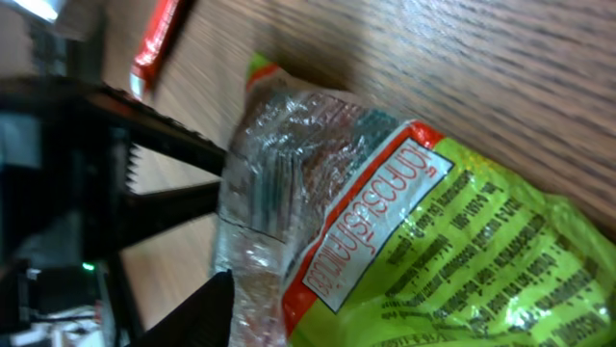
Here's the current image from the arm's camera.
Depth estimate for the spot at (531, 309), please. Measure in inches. 2.6 in, roughly.
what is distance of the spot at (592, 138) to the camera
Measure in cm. Close to 6.6 cm.
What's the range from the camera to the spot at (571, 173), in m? Roughly 0.069 m.
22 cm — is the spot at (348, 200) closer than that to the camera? yes
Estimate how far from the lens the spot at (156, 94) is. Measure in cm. Roughly 27.2 cm.
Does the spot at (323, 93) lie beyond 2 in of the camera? yes
